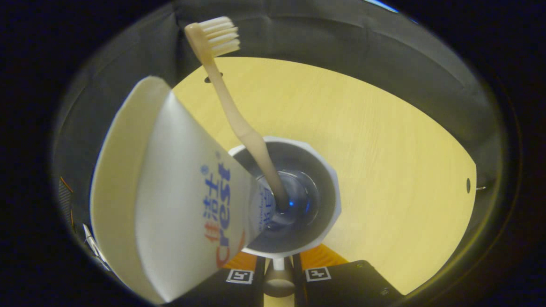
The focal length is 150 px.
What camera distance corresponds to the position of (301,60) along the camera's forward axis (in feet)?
1.423

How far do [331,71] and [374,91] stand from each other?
0.429 ft

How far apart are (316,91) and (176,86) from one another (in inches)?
16.34

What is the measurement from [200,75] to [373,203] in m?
0.564

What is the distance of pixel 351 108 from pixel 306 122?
0.111m

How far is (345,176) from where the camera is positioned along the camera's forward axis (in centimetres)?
21.7

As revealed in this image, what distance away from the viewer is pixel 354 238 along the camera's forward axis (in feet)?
0.566

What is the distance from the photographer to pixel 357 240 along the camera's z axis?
170 millimetres

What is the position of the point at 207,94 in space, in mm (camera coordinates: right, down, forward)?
(-161, -167, 320)

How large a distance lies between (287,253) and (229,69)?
476 mm

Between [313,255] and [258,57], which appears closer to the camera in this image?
[313,255]

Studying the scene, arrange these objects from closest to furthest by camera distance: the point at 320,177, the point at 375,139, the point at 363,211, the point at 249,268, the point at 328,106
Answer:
the point at 249,268, the point at 320,177, the point at 363,211, the point at 375,139, the point at 328,106

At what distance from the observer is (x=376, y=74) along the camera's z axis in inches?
12.52

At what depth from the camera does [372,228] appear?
0.577 ft

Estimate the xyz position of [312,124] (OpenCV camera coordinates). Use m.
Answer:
(0.070, -0.060, 0.261)

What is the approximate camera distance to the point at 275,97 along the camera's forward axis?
11.60 inches

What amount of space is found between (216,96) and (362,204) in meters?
0.382

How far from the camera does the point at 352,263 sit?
0.063 meters

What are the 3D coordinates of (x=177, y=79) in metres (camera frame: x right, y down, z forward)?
(-0.482, -0.432, 0.558)

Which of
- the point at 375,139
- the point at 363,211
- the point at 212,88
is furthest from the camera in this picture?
the point at 212,88

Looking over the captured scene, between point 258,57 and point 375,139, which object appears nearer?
point 375,139

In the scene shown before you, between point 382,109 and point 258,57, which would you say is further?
point 258,57

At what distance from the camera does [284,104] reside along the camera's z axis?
28.4 centimetres
